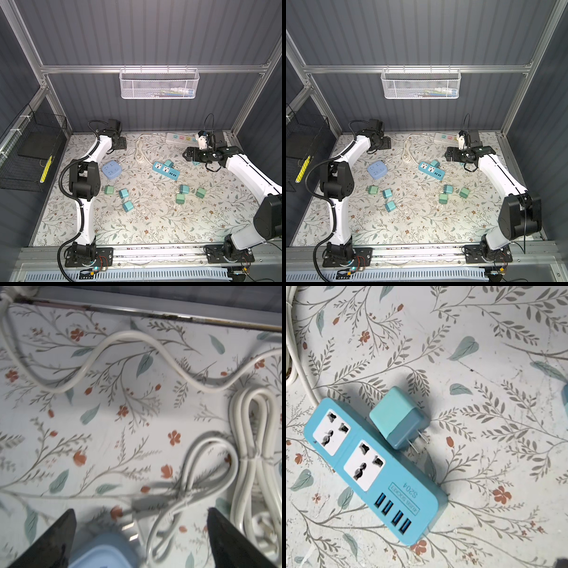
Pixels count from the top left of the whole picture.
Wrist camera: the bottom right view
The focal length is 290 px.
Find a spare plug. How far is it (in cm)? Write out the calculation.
Position in the image: (397, 416)
Edge pixels: (380, 401), (416, 437)
Apparent size = √((416 - 380)² + (437 - 401)²) = 51 px
Actual size ≈ 4.8 cm
Distance = focal length × actual size / apparent size = 290 × 4.8 / 51 = 27.3 cm
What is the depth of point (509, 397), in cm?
26.5
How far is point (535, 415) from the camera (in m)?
0.255
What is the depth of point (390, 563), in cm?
28.0
